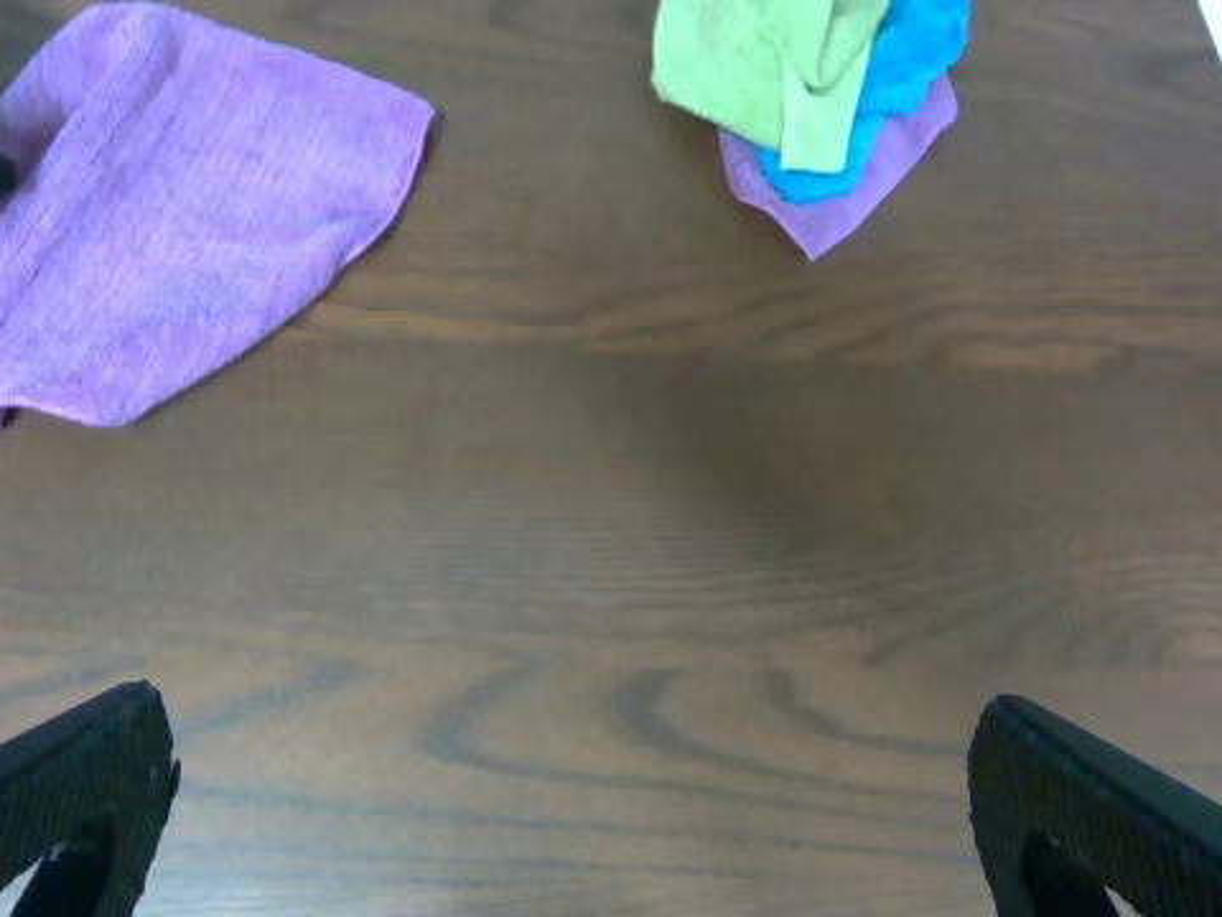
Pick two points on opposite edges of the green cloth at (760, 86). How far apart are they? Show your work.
Actual span ≈ 12.7 cm
Edges: (655, 86), (861, 86)
Span in the image = 861 − 655 = 206 px
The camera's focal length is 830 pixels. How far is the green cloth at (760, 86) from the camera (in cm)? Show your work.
Distance from the camera = focal length × actual span / span in the image = 830 × 12.7 / 206 = 51.2 cm
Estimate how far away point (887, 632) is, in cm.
43.6
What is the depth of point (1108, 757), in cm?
7.6
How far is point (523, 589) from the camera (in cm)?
42.6
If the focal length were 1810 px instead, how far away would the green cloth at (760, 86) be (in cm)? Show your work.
Distance from the camera = focal length × actual span / span in the image = 1810 × 12.7 / 206 = 111.6 cm
